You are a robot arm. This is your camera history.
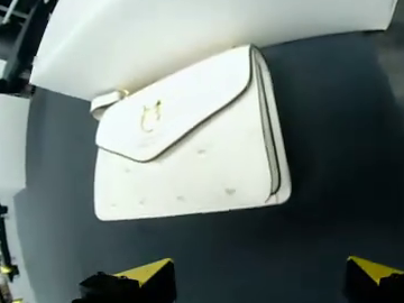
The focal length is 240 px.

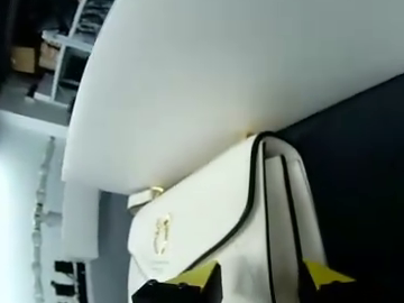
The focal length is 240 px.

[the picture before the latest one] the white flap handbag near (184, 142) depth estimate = 0.185 m
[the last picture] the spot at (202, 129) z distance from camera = 0.184 m
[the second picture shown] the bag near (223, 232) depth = 0.115 m
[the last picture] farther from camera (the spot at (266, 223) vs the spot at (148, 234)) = The spot at (148, 234)
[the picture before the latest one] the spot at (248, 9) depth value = 0.176 m
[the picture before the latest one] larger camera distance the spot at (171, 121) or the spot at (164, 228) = The spot at (164, 228)
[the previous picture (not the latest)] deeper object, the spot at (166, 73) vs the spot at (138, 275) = The spot at (166, 73)
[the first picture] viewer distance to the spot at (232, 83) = 0.169 m
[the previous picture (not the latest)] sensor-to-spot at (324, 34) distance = 0.190 m
